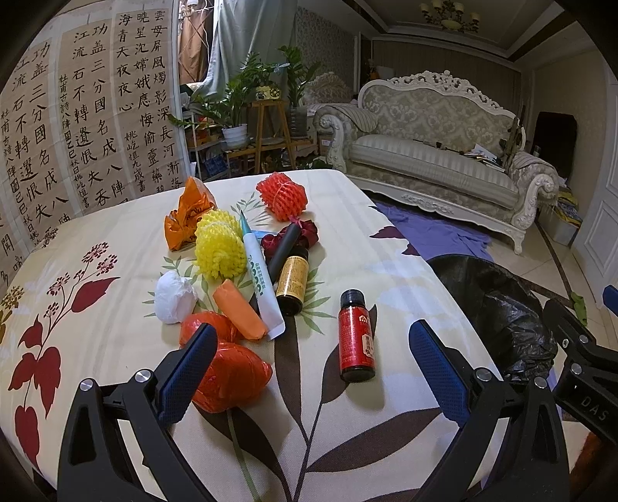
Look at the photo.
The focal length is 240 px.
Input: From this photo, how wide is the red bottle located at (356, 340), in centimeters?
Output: 2.4
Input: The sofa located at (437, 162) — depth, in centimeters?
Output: 129.8
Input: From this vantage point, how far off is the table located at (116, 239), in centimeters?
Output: 28.1
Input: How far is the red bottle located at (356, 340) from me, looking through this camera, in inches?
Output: 5.7
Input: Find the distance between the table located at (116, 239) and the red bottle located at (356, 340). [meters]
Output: 0.376
